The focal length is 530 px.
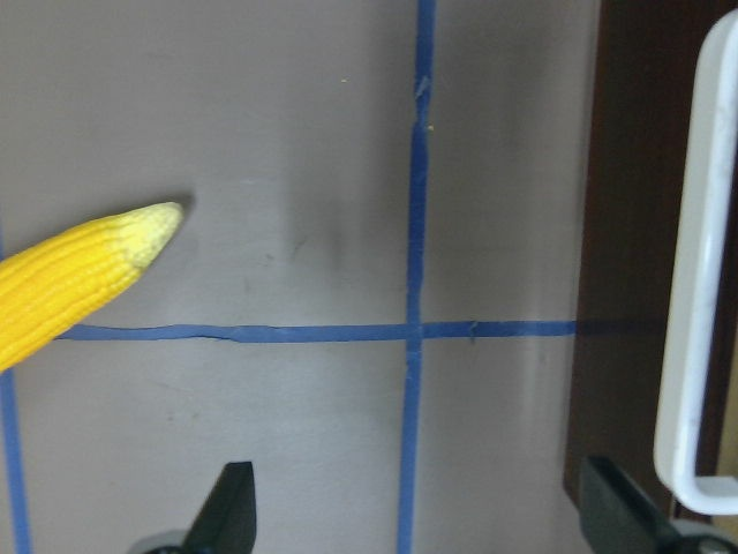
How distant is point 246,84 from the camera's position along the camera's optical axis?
29.8cm

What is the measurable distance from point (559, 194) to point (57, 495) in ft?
1.192

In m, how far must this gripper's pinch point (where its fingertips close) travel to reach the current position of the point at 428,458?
0.199

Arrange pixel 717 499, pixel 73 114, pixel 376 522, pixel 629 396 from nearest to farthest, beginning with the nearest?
pixel 717 499 → pixel 629 396 → pixel 73 114 → pixel 376 522

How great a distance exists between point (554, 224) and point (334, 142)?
141 millimetres

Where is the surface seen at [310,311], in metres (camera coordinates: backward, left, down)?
(-0.325, 0.037, 0.019)

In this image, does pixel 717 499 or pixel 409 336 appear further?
pixel 409 336

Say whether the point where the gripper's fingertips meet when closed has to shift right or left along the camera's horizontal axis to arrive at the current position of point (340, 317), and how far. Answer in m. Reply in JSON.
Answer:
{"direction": "left", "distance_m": 0.032}

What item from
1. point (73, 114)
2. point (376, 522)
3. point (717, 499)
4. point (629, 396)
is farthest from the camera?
point (376, 522)

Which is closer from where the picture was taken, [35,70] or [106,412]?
[35,70]

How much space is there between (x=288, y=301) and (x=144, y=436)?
12.4 centimetres

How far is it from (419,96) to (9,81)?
0.225 meters

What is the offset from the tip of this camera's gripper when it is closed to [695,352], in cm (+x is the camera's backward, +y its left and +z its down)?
(-1.4, -9.3, -3.4)

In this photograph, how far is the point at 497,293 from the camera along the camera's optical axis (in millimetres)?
331

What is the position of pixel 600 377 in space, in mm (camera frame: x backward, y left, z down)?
(-304, -130, 56)

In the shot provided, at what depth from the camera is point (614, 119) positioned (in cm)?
28.7

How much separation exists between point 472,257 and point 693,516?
170 millimetres

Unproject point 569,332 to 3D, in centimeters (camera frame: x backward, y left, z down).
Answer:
(-33.9, -12.5, 3.4)

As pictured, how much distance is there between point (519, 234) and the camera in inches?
12.79

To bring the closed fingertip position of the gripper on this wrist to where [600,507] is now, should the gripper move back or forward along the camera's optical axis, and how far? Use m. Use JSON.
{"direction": "back", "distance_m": 0.028}

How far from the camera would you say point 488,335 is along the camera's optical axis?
33.6 centimetres

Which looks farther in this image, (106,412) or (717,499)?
(106,412)

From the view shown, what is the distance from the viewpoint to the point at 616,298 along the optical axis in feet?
0.934

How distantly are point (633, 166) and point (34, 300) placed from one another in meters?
0.308

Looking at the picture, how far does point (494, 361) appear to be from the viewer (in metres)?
0.339

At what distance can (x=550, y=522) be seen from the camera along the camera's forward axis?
36.5 cm

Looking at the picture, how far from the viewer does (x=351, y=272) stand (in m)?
0.322
